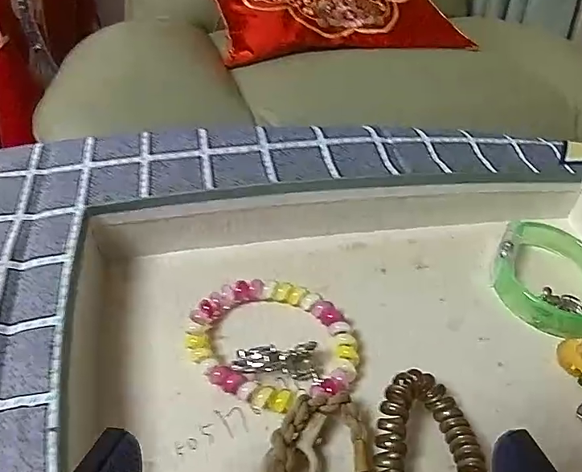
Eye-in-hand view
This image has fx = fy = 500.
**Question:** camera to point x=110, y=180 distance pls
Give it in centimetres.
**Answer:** 29.5

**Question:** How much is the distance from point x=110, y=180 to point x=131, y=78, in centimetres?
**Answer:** 30.2

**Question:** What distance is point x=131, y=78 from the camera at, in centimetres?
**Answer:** 54.5

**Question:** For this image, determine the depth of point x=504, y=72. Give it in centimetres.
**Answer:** 70.6

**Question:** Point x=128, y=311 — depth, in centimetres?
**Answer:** 21.1

